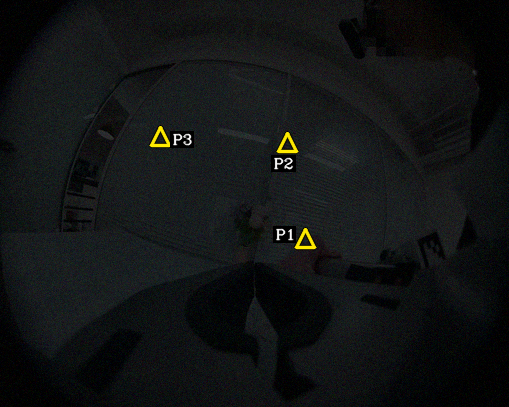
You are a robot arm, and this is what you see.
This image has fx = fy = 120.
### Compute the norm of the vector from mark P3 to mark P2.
80 cm

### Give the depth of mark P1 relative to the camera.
64 cm

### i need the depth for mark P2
69 cm

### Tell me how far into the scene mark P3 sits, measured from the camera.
58 cm

